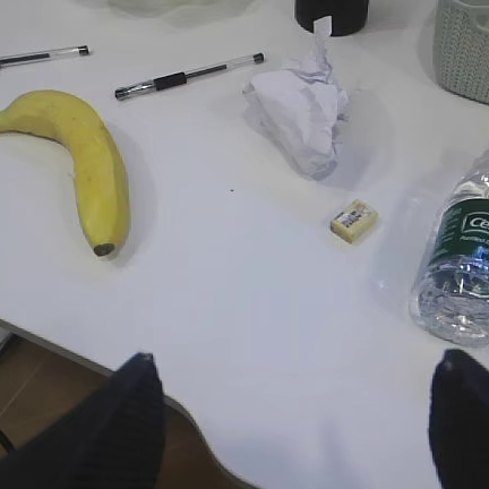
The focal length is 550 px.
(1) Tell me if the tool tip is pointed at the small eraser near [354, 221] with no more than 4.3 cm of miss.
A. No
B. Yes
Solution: A
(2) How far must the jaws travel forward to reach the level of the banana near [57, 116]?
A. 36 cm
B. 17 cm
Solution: A
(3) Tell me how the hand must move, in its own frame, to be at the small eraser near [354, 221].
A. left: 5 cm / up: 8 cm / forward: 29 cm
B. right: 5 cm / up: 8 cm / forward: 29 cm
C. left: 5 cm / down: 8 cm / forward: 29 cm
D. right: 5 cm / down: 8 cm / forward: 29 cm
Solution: D
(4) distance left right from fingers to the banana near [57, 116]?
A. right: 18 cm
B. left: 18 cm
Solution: B
